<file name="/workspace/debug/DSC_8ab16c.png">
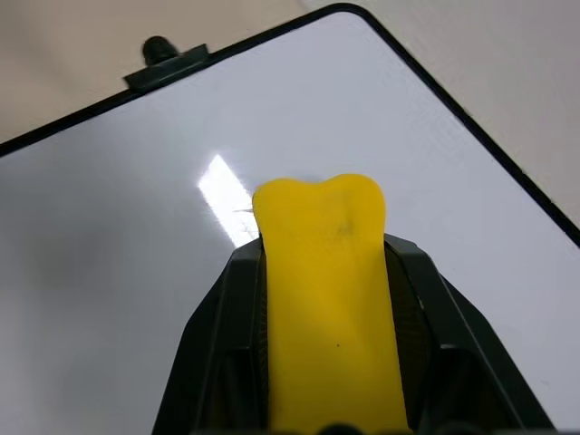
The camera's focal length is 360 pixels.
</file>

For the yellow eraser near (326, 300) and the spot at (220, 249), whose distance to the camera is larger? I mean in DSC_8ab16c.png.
the spot at (220, 249)

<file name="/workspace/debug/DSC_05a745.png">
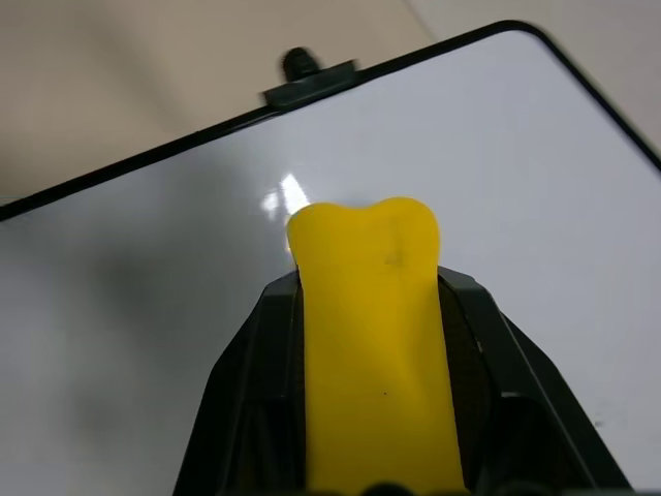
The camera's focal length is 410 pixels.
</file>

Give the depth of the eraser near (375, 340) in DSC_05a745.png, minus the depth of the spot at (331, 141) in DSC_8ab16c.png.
-41 mm

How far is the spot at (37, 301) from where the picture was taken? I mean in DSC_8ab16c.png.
99 mm

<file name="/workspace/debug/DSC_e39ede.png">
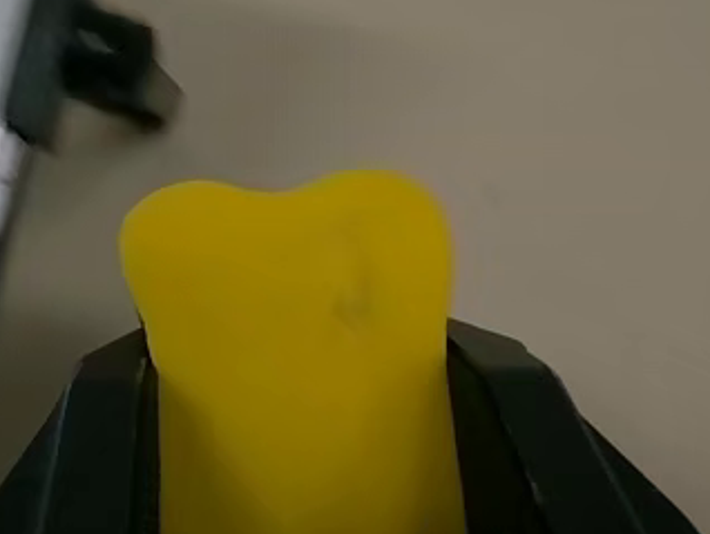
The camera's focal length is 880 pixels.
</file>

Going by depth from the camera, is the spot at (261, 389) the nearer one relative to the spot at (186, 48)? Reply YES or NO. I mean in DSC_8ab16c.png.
YES

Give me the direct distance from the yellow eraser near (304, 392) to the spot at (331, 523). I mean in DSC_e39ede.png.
13 mm

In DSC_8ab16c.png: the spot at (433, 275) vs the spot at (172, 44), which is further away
the spot at (172, 44)

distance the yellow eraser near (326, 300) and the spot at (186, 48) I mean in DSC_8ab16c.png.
107 mm

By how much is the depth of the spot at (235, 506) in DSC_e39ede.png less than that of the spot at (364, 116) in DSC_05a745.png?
47 mm

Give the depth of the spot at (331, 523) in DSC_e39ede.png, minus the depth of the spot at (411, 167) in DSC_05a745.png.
-41 mm

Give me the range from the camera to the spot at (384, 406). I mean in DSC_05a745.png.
76 mm

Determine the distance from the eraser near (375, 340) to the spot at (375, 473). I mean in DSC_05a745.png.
24 mm

